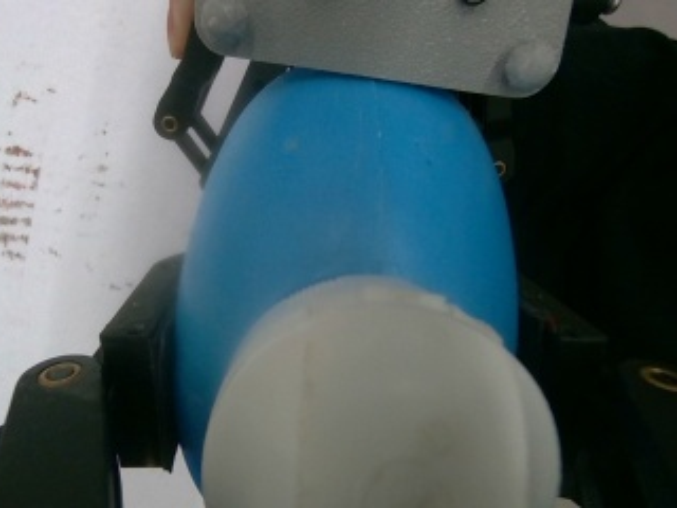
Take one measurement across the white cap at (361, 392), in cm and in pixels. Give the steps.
True size ≈ 4.1 cm
Opposite edges: (221, 392), (540, 392)
Apparent size = 540 - 221 = 319 px
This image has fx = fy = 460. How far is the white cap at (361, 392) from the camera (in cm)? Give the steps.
Distance from the camera = focal length · true size / apparent size = 460 · 4.1 / 319 = 5.9 cm
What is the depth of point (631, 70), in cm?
34.7
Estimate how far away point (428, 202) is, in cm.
7.5
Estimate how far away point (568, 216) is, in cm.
36.1
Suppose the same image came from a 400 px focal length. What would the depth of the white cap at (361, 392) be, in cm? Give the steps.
Distance from the camera = focal length · true size / apparent size = 400 · 4.1 / 319 = 5.1 cm
